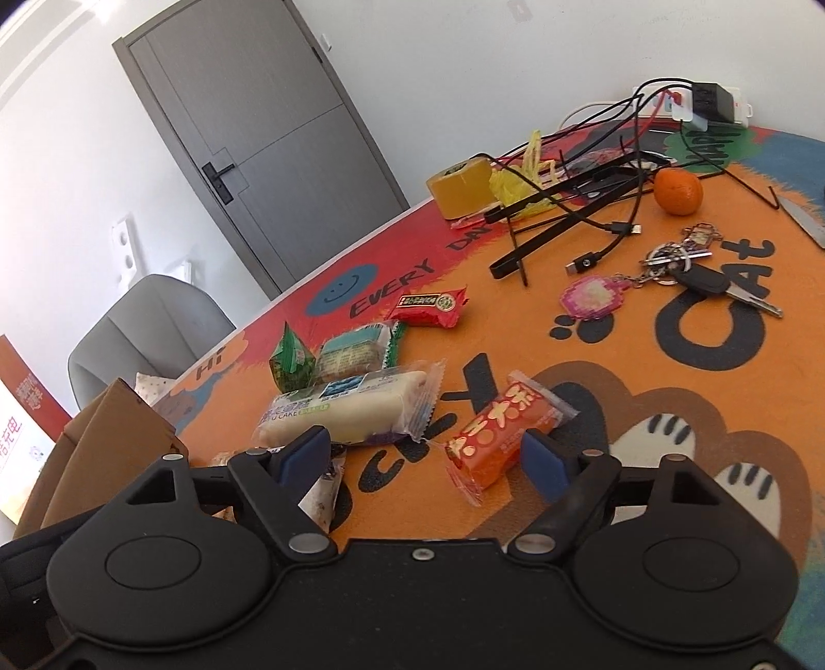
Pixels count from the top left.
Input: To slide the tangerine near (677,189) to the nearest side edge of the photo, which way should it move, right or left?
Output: right
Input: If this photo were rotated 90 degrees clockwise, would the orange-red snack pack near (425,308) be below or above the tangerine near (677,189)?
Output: above
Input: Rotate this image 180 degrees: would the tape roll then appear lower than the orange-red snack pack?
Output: yes
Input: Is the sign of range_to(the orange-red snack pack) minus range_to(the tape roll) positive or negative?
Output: negative
